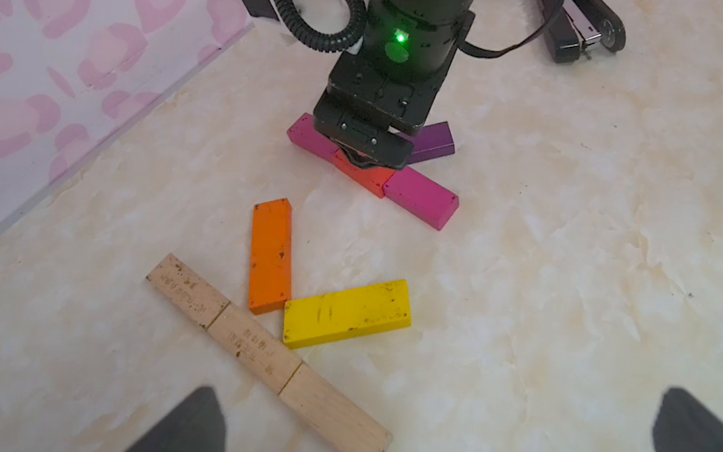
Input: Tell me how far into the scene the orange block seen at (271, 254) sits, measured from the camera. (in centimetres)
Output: Maybe 38.8 centimetres.
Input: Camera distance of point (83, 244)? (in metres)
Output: Roughly 0.456 metres from the viewpoint.
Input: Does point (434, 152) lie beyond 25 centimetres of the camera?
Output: yes
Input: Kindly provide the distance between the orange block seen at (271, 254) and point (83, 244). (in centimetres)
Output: It's about 18.3 centimetres.
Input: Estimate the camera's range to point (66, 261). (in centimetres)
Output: I'd estimate 45.1 centimetres.
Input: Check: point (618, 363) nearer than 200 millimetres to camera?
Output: no
